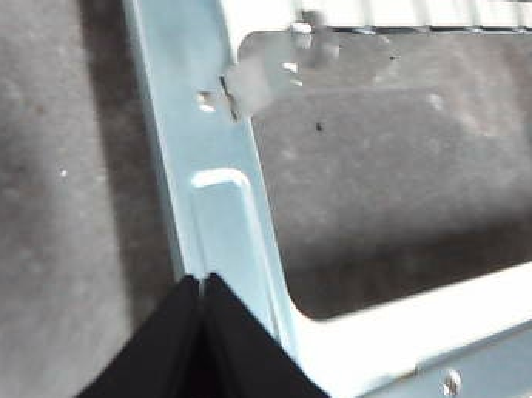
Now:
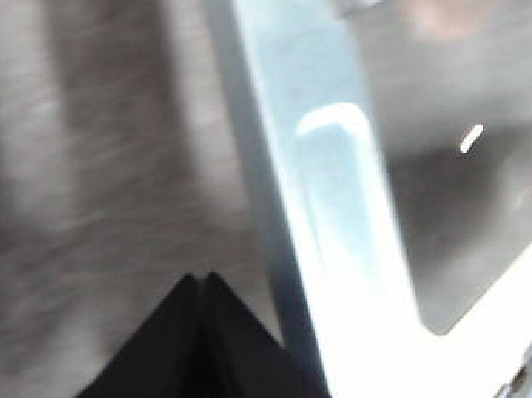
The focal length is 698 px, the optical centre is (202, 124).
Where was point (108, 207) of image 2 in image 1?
[140, 241]
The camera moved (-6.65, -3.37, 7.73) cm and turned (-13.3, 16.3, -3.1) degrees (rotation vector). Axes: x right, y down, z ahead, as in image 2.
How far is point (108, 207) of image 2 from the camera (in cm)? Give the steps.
Match in image 1: (140, 241)
Lens distortion: small
Corrected for the turn = (140, 241) rotated by (13.3, -16.3, 3.1) degrees = (-72, 70)
Shift in x = -72 - 108 = -180 px
Pixels from centre = -72 - 202 = -274 px
Depth = (focal length * move right - pixels from centre * move ahead) / shift = (698 * (-6.65) - (-274) * 7.73) / (-180) = (-4641.7 - (-2118.02)) / (-180) = -2523.68 / (-180) = 14.0 cm
